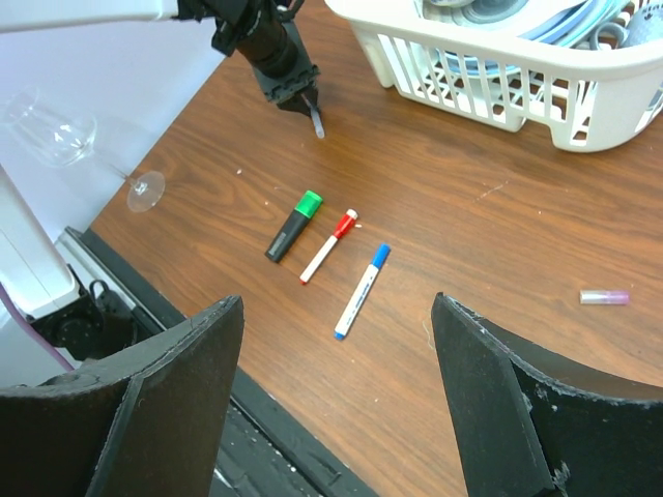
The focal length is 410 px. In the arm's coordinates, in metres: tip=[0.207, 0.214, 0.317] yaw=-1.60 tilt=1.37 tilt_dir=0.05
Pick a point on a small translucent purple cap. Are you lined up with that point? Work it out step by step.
Small translucent purple cap: at (604, 297)
Spot straight below the gripper: (449, 404)
Gap right in the image ≈ 0.156 m
Gap up in the image ≈ 0.086 m
Image right, in the arm's axes = (cos(yaw), sin(yaw)) = (cos(-1.60), sin(-1.60)) = (-0.029, -1.000)
Image up, in the arm's axes = (-sin(yaw), cos(yaw)) = (1.000, -0.029)
Move = gap right * image right + gap up * image up = 0.156 * (-0.029, -1.000) + 0.086 * (1.000, -0.029) = (0.081, -0.158) m
New position = tip + move = (0.207, 0.214) + (0.081, -0.158) = (0.288, 0.056) m
Distance to move = sqrt(0.081^2 + (-0.158)^2) = 0.178 m
Lined up (within 0.02 m)? 0.178 >= 0.02, so no
